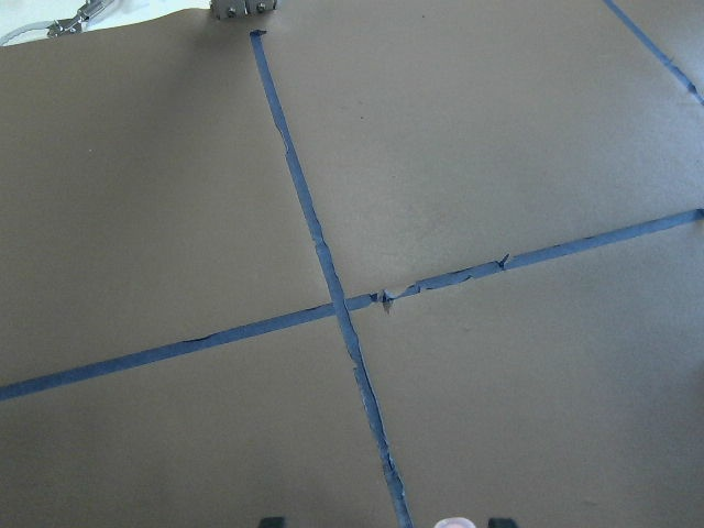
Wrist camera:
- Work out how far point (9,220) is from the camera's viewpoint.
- 16.3 inches
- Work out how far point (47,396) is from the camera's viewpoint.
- 13.1 inches
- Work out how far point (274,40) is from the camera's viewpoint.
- 21.3 inches
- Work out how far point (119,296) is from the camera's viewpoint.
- 14.8 inches
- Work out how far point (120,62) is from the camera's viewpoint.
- 20.6 inches
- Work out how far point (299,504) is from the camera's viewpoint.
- 11.8 inches
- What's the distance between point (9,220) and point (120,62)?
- 8.2 inches
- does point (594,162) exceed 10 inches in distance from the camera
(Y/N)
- Y
